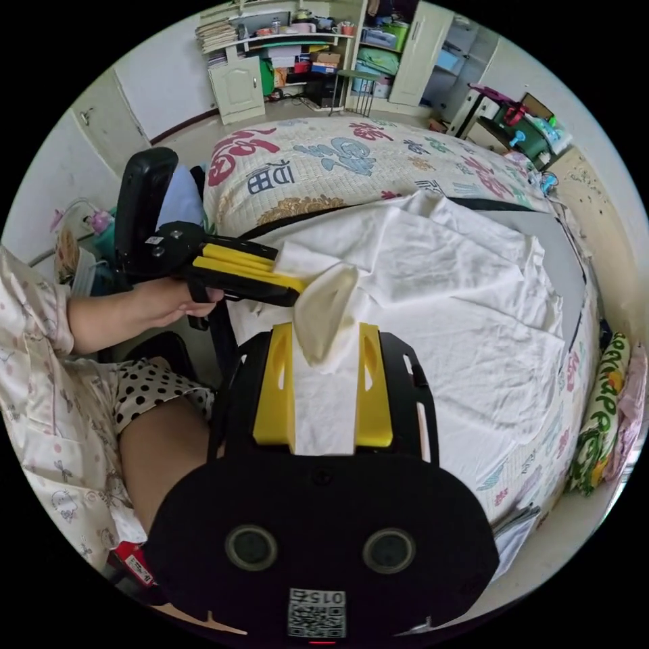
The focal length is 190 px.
The z-distance from the camera to the spot at 386,461 is 1.9 inches.
The camera sees the spot at 323,488 at a depth of 1.7 inches.
The 3D distance between the spot at 323,488 and the spot at 347,462 comes to 0.4 inches.
The estimated depth of the spot at 278,439 from the camera is 2.4 inches.
From where the picture was taken, the spot at 347,462 is about 1.9 inches away.
Looking through the camera, the spot at 252,446 is about 2.3 inches away.
